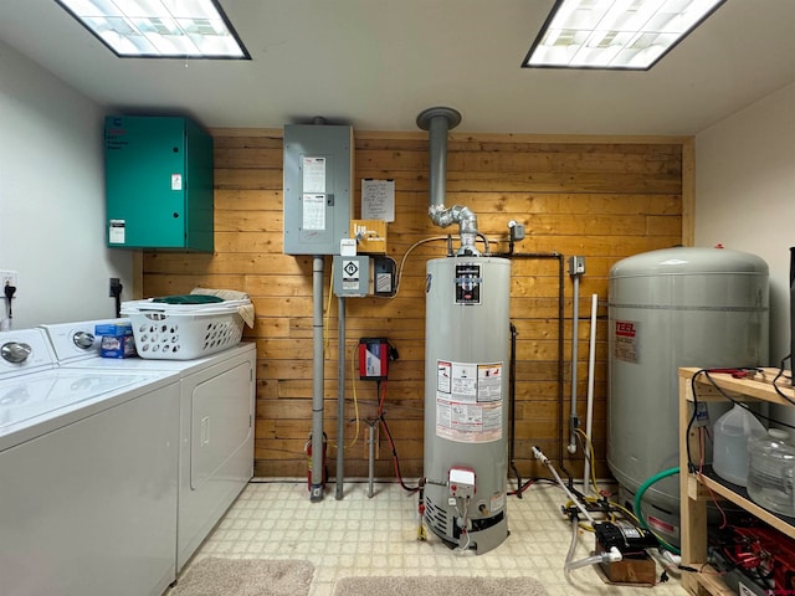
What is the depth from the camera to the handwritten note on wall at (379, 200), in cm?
210.0
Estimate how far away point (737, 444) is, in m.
1.353
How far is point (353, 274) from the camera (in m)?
1.800
